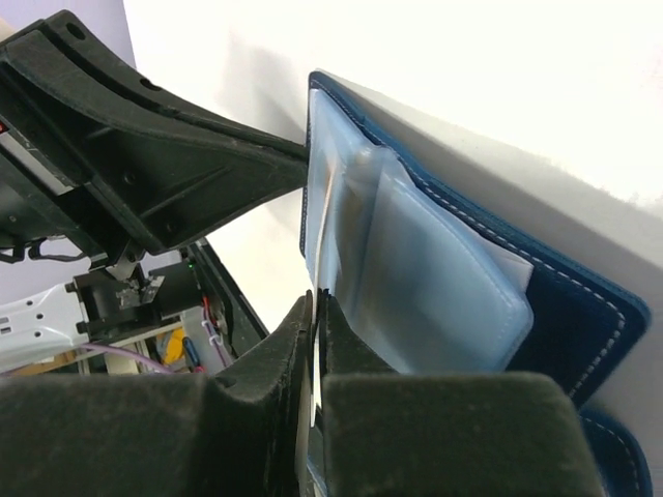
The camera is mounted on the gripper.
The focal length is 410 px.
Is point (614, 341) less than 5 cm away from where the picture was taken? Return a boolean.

False

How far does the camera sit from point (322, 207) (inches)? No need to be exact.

7 in.

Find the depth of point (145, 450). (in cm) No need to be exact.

3 cm.

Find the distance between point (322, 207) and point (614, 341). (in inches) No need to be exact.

5 in.

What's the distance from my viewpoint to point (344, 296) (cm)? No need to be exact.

17 cm.

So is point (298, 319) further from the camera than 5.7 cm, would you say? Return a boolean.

True

